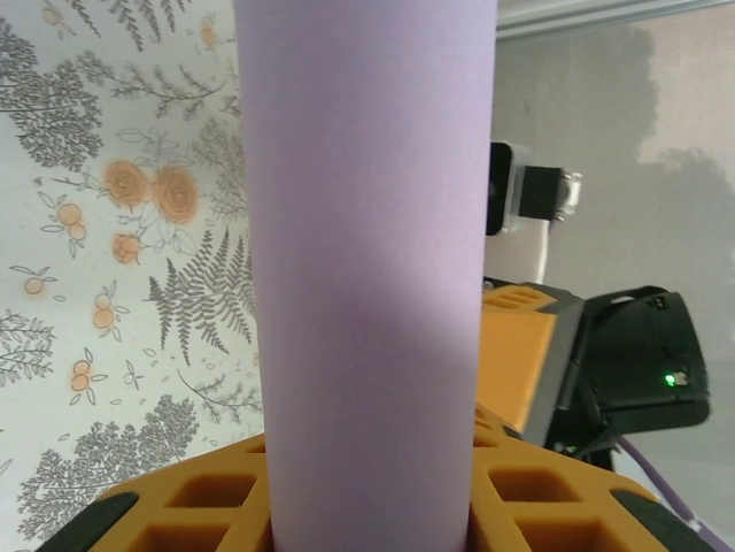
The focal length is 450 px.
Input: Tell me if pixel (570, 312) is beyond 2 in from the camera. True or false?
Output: True.
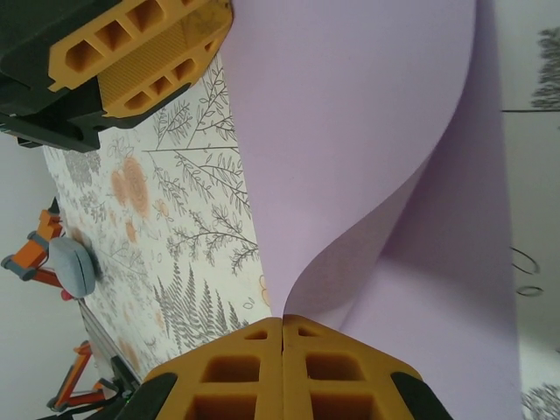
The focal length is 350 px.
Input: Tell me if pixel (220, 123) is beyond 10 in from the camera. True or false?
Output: False.
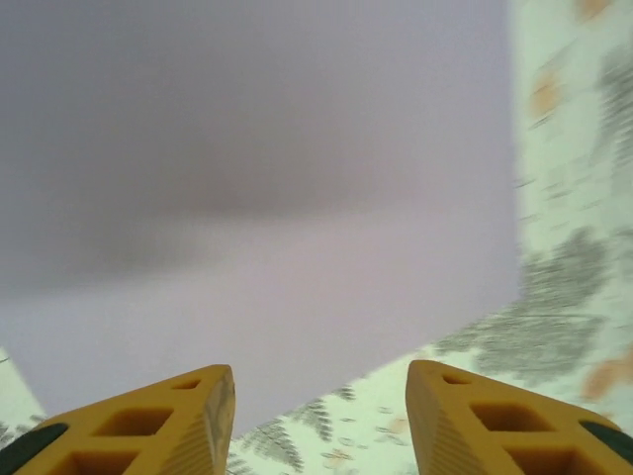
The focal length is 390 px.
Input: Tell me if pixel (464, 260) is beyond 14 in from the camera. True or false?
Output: False.
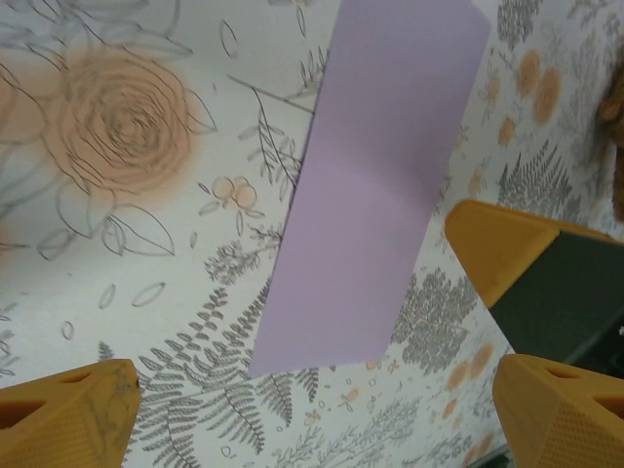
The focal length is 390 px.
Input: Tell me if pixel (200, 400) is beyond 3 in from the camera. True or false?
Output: True.
